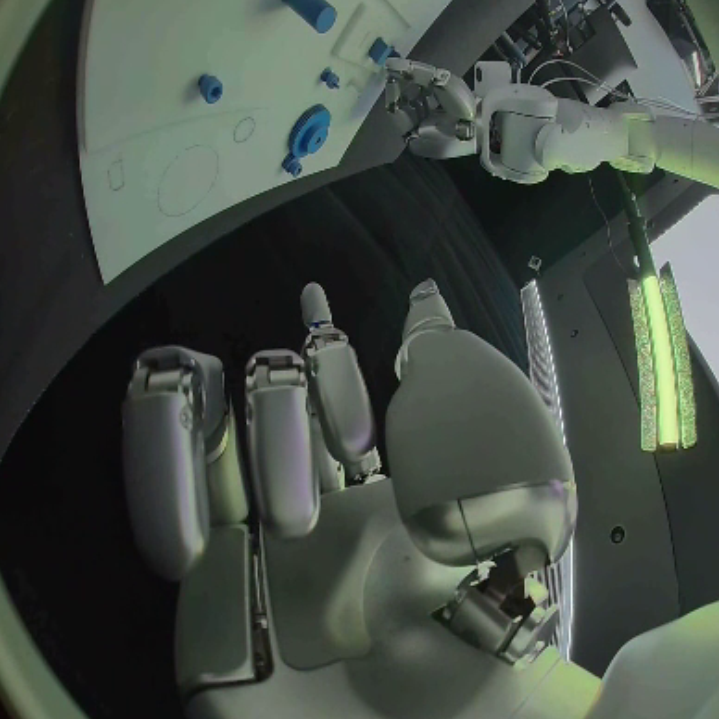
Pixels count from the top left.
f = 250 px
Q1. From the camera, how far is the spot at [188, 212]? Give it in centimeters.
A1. approx. 19.6 cm

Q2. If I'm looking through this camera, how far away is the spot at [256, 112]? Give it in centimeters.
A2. approx. 17.1 cm

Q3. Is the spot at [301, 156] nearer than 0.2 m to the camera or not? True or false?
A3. false

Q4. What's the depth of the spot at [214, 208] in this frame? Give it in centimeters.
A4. approx. 22.7 cm

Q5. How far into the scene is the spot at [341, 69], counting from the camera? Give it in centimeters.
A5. approx. 20.1 cm

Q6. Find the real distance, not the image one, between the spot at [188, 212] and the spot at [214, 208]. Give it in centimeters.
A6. approx. 3.6 cm

